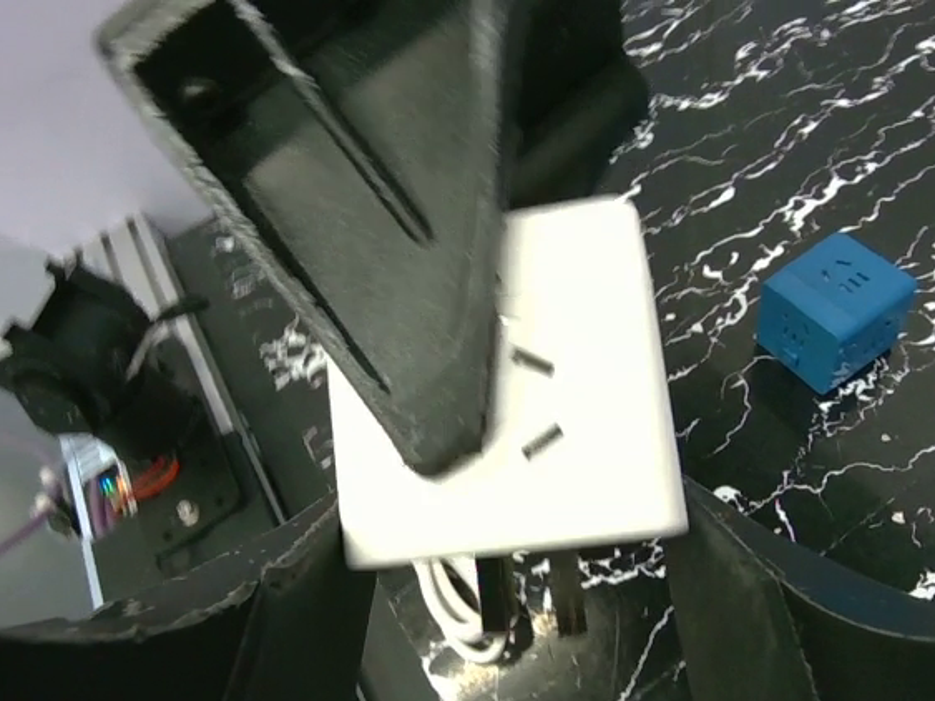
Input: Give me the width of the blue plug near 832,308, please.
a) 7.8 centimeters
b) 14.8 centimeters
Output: a
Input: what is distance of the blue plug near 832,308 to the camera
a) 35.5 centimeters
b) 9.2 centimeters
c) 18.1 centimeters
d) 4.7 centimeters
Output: a
